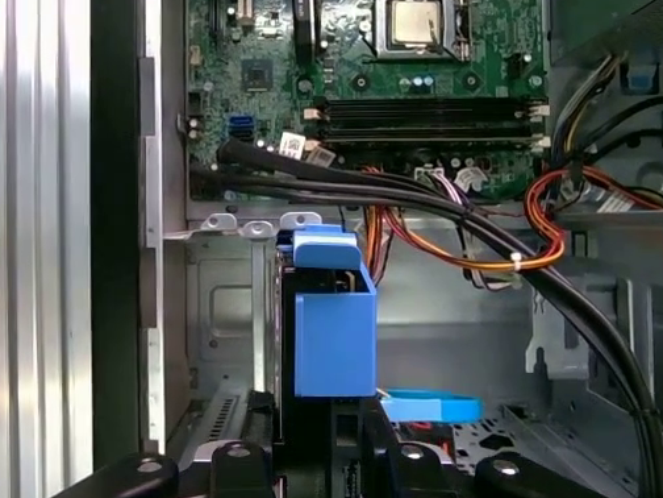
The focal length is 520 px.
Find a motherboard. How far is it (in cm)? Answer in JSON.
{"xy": [366, 20], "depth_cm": 35.5}
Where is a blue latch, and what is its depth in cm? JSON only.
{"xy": [404, 405], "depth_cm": 19.1}
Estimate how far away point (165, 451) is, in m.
0.206
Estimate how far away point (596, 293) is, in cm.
35.2
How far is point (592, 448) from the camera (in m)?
0.303
